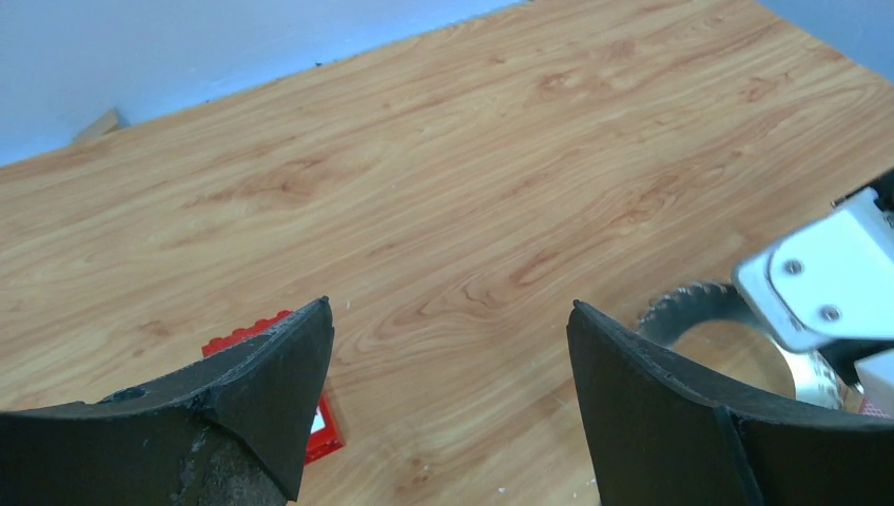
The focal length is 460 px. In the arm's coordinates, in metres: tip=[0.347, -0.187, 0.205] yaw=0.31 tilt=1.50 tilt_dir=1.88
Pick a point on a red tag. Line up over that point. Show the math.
Red tag: at (324, 442)
Going straight down, the gripper lands at: (451, 446)
Error right in the picture ≈ -0.079 m
Error up in the picture ≈ -0.004 m
Picture right, in the arm's axes = (cos(yaw), sin(yaw)) = (cos(0.31), sin(0.31)) = (0.952, 0.305)
Picture up, in the arm's axes = (-sin(yaw), cos(yaw)) = (-0.305, 0.952)
Move = error right × picture right + error up × picture up = -0.079 × (0.952, 0.305) + (-0.004) × (-0.305, 0.952) = (-0.074, -0.028) m
Target = tip + move = (0.347, -0.187) + (-0.074, -0.028) = (0.273, -0.215) m
Length of the move = √((-0.074)² + (-0.028)²) = 0.079 m
Lined up before moving (within 0.02 m)? 0.079 ≥ 0.02, so no
